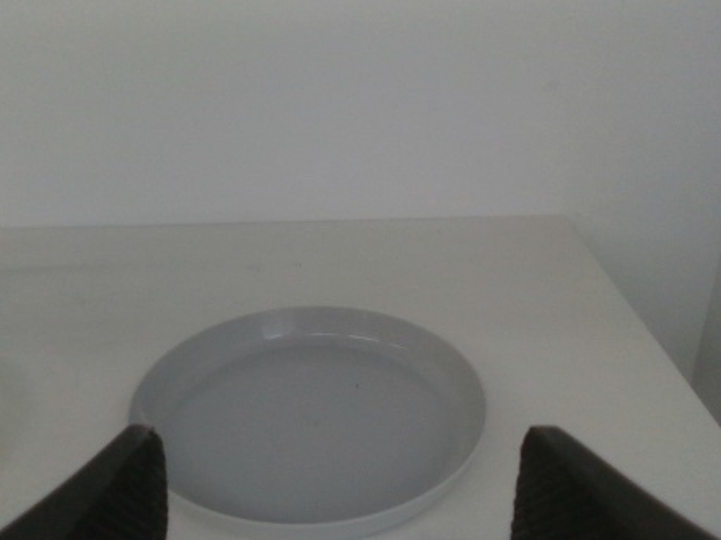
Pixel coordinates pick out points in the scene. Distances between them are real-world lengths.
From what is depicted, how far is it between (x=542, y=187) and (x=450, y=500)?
0.375 meters

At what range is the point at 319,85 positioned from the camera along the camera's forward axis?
1.985ft

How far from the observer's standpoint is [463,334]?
482mm

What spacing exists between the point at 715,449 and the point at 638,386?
2.30 inches

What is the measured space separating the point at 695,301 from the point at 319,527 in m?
0.518

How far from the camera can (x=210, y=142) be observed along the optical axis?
62.2cm

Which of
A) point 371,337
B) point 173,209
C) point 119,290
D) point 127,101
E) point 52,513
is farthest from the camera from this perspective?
point 173,209

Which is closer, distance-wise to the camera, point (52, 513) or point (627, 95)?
point (52, 513)

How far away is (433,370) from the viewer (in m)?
0.427

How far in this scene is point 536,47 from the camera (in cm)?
60.1

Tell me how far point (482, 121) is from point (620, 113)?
111 millimetres

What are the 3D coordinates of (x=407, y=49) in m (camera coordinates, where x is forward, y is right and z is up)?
(0.596, 0.037, 0.176)

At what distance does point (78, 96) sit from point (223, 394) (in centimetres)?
32.5

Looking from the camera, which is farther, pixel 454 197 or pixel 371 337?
pixel 454 197

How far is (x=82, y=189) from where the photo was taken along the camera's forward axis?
637 mm

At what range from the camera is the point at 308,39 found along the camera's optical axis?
1.931 ft

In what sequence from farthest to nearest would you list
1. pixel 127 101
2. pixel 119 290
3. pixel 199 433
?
pixel 127 101 → pixel 119 290 → pixel 199 433

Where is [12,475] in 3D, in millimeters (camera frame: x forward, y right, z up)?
(354, -174, -103)

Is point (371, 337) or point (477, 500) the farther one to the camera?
point (371, 337)

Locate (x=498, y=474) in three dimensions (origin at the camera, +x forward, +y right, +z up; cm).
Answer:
(36.0, 6.6, -9.8)

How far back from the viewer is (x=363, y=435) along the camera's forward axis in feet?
1.259

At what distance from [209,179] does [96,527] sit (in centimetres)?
57.4

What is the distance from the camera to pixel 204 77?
0.597m
